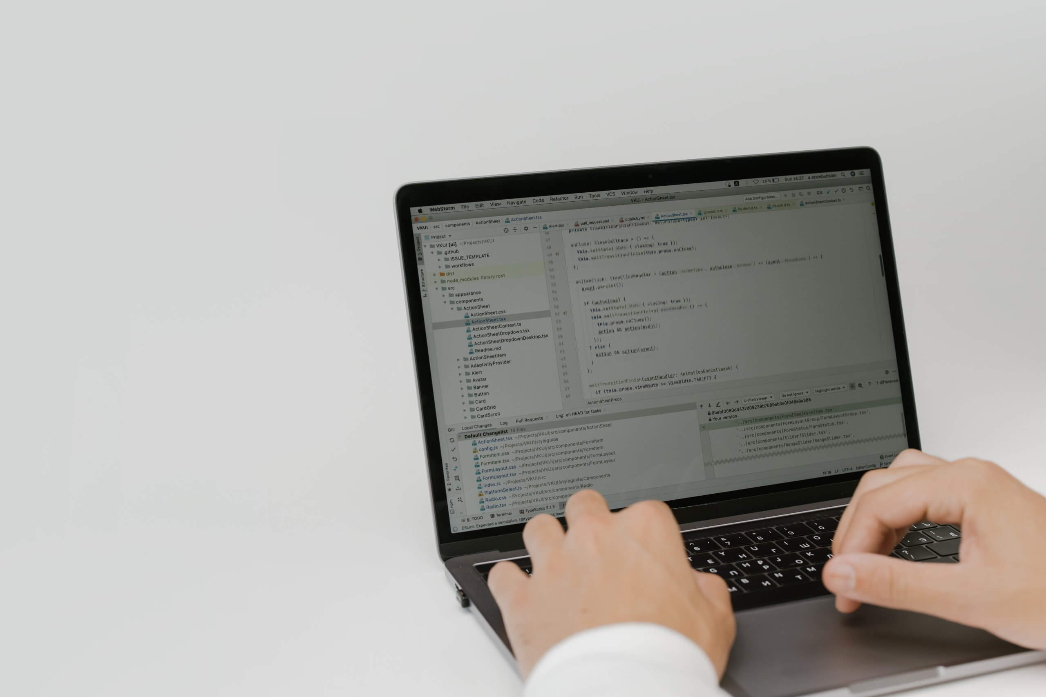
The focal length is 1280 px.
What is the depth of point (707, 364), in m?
0.803
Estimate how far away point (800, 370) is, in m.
0.817
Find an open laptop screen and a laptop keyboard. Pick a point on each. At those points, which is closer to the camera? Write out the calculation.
Open laptop screen: at (658, 341), depth ≈ 79.8 cm
Laptop keyboard: at (790, 558), depth ≈ 70.2 cm
Compare the depths: 70.2 < 79.8
Closer: laptop keyboard
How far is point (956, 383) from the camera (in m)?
1.033
